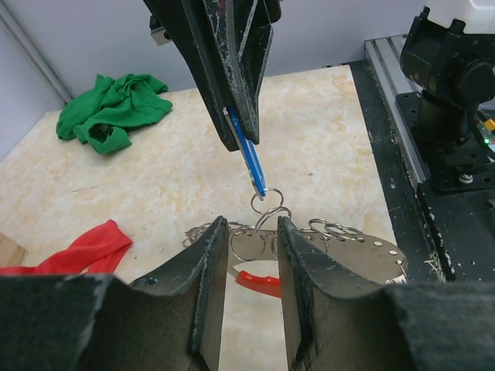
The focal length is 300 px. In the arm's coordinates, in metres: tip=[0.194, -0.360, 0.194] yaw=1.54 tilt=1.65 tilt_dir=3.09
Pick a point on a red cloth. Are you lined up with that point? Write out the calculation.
Red cloth: at (98, 250)
Going straight down, the gripper lands at: (306, 341)
Gap right in the image ≈ -0.235 m
Gap up in the image ≈ 0.107 m
Image right, in the arm's axes = (cos(yaw), sin(yaw)) = (cos(1.54), sin(1.54)) = (0.031, 1.000)
Image up, in the arm's axes = (-sin(yaw), cos(yaw)) = (-1.000, 0.031)
Move = gap right × image right + gap up × image up = -0.235 × (0.031, 1.000) + 0.107 × (-1.000, 0.031) = (-0.114, -0.232) m
Target = tip + move = (0.194, -0.360) + (-0.114, -0.232) = (0.080, -0.592) m
Length of the move = √((-0.114)² + (-0.232)²) = 0.258 m
Lined up (within 0.02 m)? 0.258 ≥ 0.02, so no
